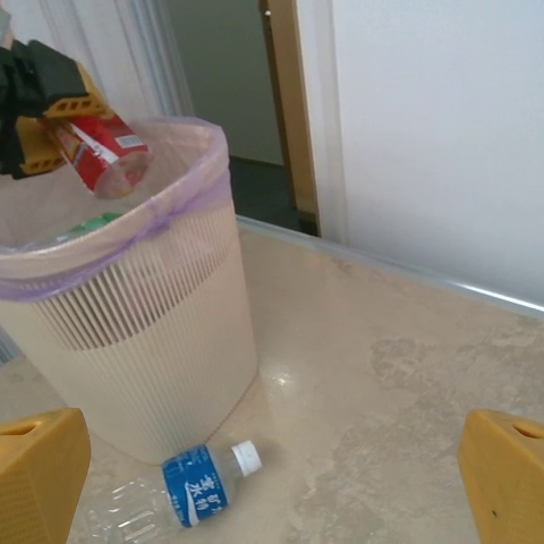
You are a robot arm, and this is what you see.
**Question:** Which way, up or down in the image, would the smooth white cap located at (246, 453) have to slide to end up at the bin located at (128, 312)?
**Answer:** up

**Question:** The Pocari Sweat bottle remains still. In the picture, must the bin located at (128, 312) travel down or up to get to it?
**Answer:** down

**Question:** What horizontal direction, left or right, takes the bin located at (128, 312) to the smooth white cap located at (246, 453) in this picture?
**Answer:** right

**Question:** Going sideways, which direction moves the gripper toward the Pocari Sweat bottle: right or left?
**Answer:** left

